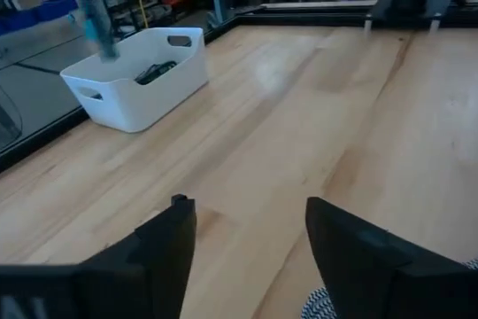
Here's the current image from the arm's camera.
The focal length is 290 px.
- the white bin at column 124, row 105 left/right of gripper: left
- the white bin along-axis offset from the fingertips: 28.3cm
